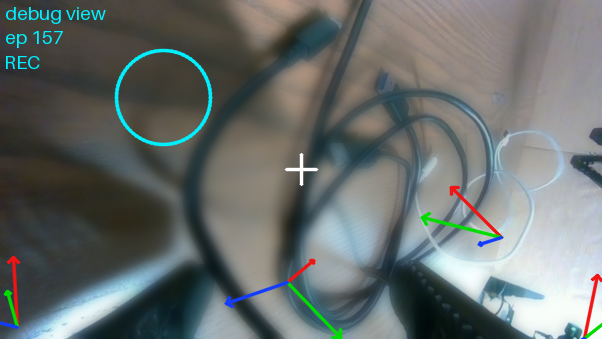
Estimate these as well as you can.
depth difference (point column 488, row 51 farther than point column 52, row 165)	284 millimetres
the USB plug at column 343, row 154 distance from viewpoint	162 millimetres
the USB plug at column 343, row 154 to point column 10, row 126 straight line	128 millimetres
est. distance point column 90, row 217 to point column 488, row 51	419 millimetres
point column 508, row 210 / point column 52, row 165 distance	1043 millimetres
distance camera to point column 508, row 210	877 millimetres
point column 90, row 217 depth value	83 millimetres
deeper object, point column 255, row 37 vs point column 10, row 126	Point column 255, row 37
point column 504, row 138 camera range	558 millimetres
